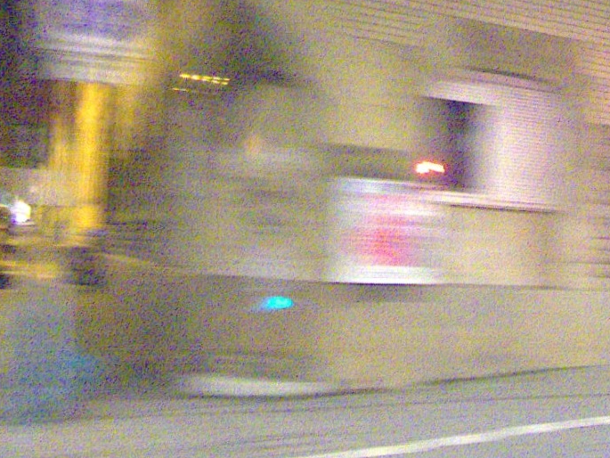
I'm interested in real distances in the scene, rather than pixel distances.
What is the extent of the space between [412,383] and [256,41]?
12.3ft

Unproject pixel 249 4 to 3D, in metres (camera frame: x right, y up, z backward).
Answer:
(-0.51, 2.14, -9.10)

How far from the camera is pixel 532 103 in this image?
395 inches

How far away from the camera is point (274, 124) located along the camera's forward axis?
9643 mm

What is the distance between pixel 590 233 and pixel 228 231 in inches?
162

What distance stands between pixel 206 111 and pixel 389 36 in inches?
82.9

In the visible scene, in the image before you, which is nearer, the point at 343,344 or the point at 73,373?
the point at 343,344

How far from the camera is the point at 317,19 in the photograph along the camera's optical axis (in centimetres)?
908

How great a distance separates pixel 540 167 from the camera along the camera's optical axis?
10079mm

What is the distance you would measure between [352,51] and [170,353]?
3915 mm

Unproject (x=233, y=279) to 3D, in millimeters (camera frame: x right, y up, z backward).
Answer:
(-715, -511, -9815)

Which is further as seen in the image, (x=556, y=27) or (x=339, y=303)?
(x=556, y=27)

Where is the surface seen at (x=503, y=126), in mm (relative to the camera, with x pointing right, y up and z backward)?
(2252, 1150, -9924)

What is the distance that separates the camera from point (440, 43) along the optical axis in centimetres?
947

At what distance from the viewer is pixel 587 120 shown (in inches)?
393

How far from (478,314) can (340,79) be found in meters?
2.84

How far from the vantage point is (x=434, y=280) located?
9450 millimetres

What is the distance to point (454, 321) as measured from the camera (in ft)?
31.2

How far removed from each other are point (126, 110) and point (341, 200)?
8.58 metres

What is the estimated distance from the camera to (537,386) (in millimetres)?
8554

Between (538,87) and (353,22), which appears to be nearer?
(353,22)
